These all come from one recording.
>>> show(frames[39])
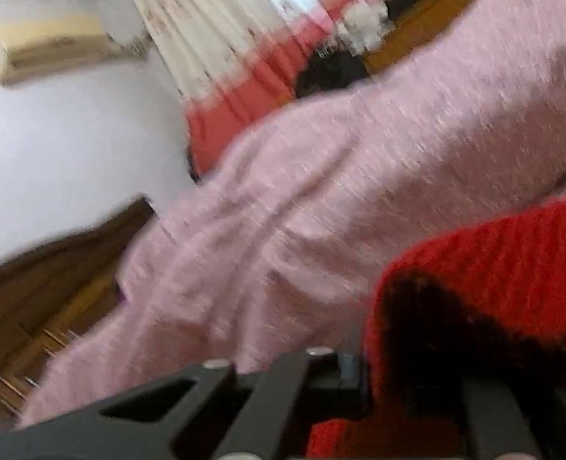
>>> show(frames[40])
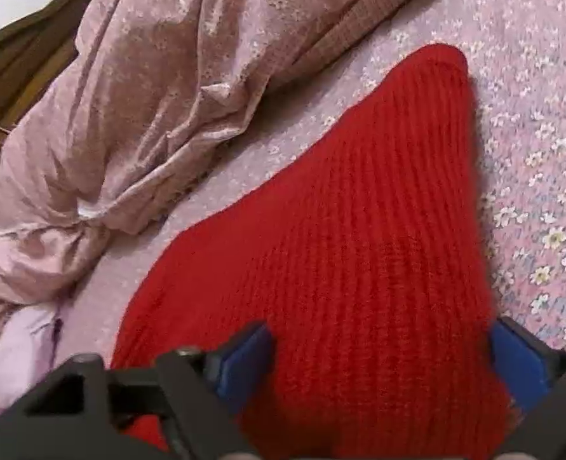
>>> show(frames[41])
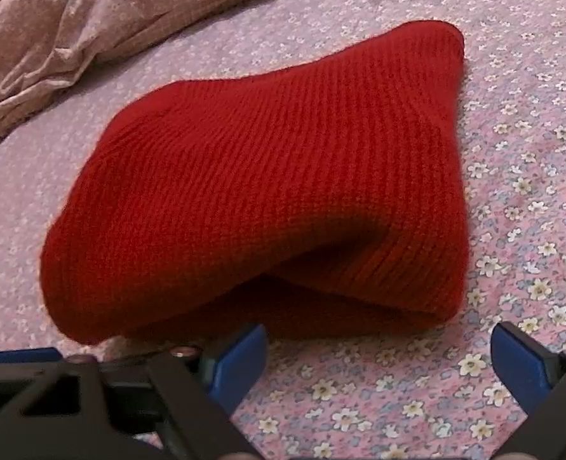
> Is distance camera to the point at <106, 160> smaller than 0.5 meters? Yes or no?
Yes.
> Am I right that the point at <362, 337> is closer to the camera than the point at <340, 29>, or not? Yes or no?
Yes.
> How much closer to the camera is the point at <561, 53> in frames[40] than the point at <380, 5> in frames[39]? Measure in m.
1.99 meters.
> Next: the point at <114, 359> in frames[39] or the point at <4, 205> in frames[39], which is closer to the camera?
The point at <114, 359> in frames[39].
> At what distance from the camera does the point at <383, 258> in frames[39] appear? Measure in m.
0.49 meters.
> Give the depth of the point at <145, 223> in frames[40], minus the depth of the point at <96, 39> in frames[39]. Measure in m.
-1.87 meters.
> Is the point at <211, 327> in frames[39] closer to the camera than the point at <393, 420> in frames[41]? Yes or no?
No.
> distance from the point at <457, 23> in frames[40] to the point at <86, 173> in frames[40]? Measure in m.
0.50 meters.
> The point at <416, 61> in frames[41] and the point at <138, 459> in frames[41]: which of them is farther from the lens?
The point at <416, 61> in frames[41].
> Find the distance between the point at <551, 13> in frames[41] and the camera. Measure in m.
0.35 meters.
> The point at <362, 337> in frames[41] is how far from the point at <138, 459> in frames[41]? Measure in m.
0.18 meters.
